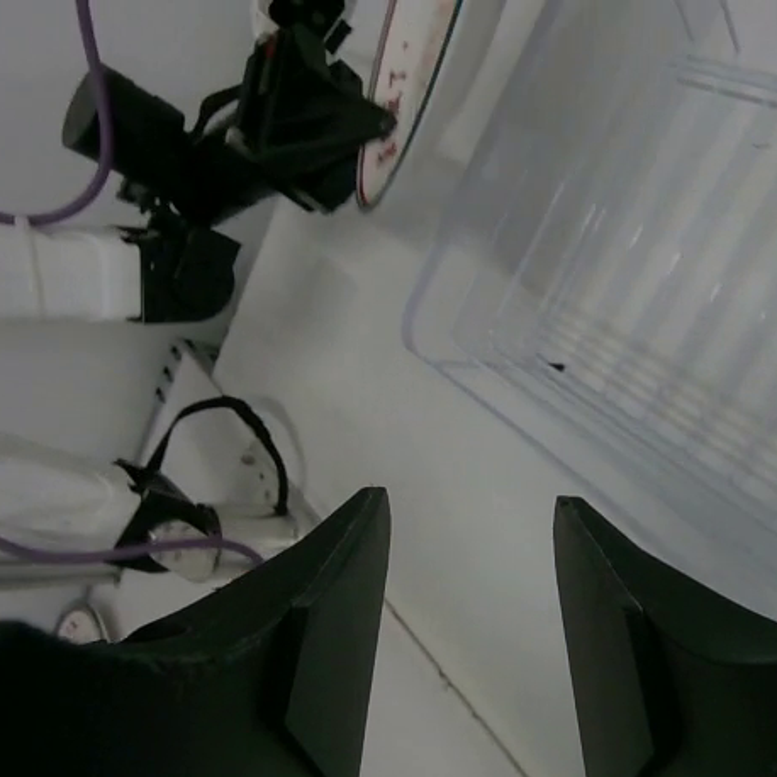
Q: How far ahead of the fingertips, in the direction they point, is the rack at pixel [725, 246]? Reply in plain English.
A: To be level with the rack at pixel [725, 246], the gripper must still advance 23.7 centimetres.
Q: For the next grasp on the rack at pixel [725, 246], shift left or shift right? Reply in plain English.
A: Relative to my fingers, the rack at pixel [725, 246] is on my right.
